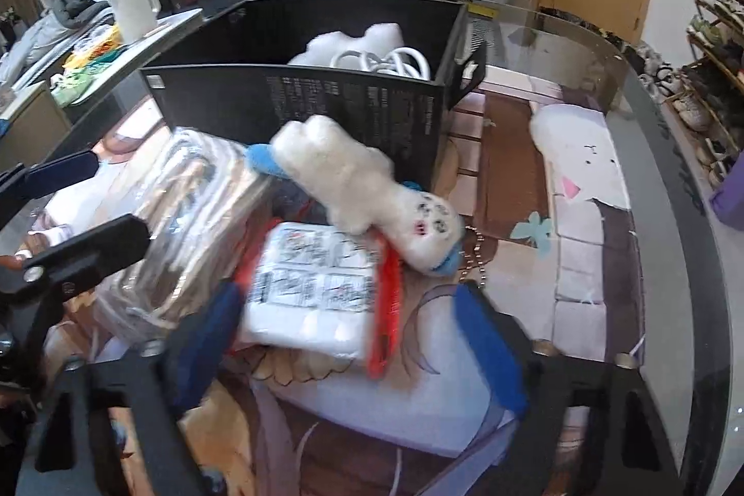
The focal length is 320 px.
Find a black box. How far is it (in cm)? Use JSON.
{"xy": [229, 82], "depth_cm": 13.1}
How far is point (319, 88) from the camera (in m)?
0.116
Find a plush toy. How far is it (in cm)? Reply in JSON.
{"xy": [349, 177], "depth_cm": 10.8}
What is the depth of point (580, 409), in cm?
8.4
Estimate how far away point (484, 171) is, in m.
0.169
